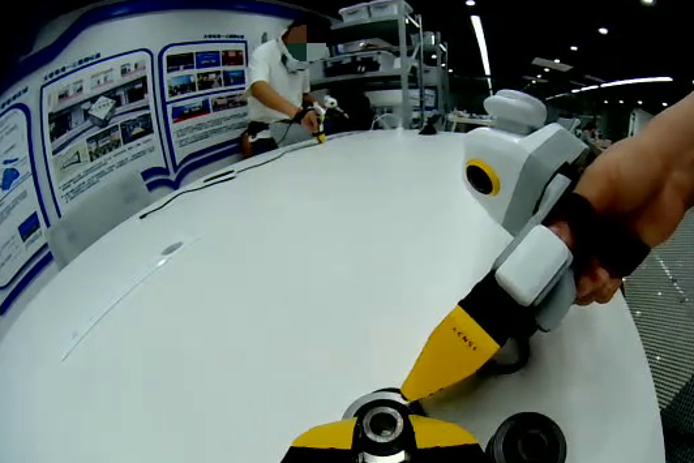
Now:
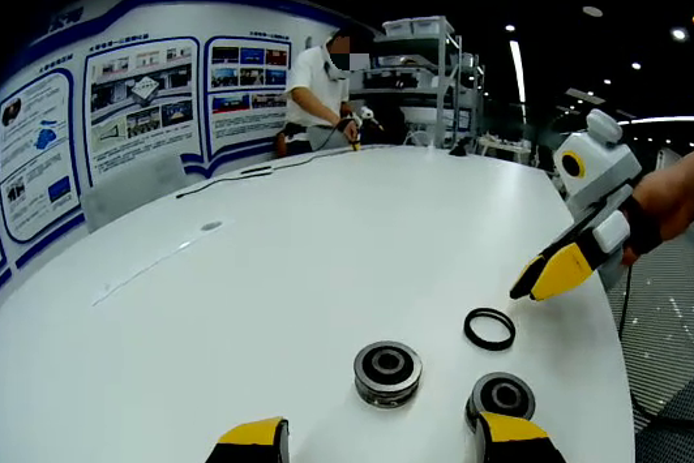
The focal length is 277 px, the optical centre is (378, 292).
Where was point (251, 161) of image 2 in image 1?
[216, 166]
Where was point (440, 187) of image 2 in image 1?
[415, 171]
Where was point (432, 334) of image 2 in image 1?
hidden
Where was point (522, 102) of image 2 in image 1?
[487, 75]
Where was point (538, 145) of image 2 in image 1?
hidden
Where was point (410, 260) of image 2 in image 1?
[394, 264]
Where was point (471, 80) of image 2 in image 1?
[434, 58]
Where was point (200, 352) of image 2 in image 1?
[170, 415]
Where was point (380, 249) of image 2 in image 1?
[357, 255]
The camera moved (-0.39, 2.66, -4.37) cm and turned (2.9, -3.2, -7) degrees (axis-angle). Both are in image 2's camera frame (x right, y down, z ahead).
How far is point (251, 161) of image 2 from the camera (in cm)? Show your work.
Match in image 1: (216, 166)
Lens distortion: too large to triangulate
Estimated depth ≈ 212.5 cm
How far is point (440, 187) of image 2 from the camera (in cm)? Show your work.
Match in image 1: (415, 171)
Lens distortion: too large to triangulate
Estimated depth ≈ 62.8 cm
